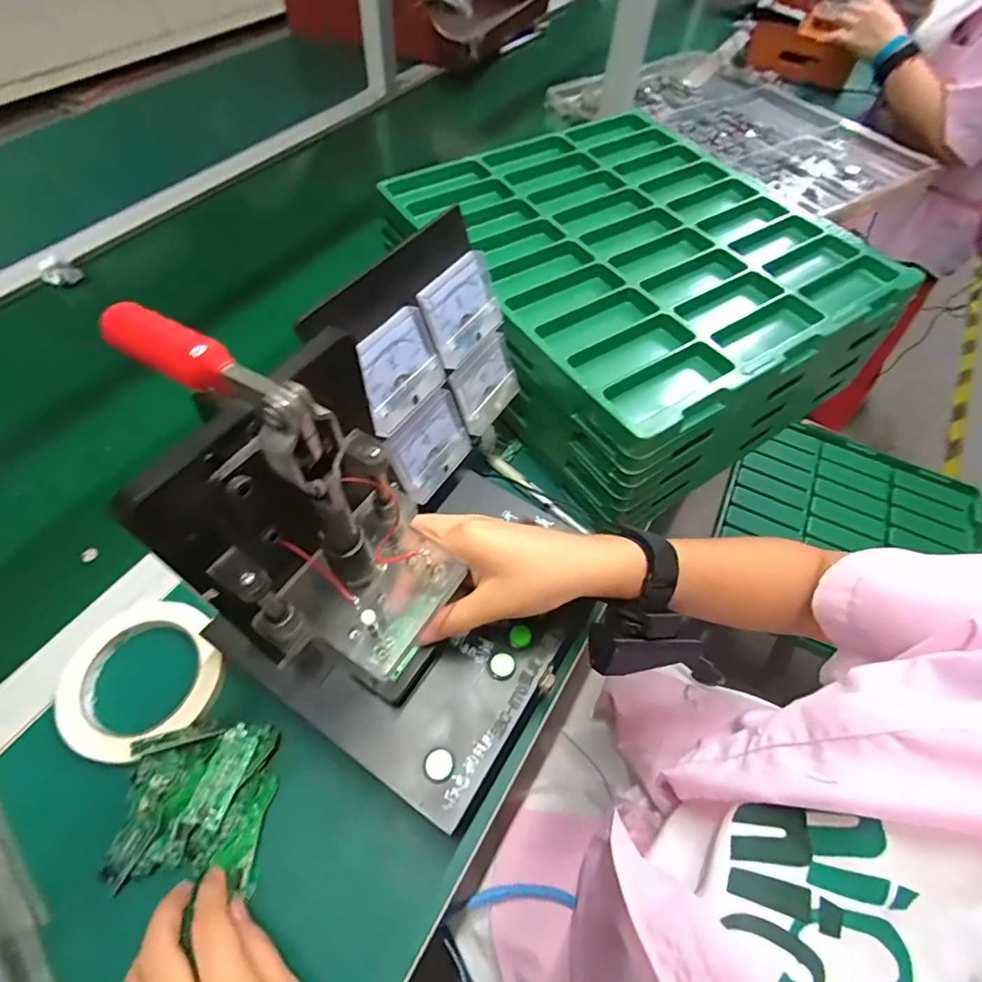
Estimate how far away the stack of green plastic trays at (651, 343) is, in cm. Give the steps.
Endpoints: (405, 174), (645, 525)
True size ~ 44.2 cm
Apparent size = sqrt((645 - 405)**2 + (525 - 174)**2) = 425 px
Focal length ~ 520 px
Depth = focal length * true size / apparent size = 520 * 44.2 / 425 = 54.1 cm
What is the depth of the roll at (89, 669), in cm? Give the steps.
Endpoints: (54, 717), (210, 619)
True size ~ 13.3 cm
Apparent size = sqrt((210 - 54)**2 + (717 - 619)**2) = 184 px
Depth = focal length * true size / apparent size = 520 * 13.3 / 184 = 37.6 cm
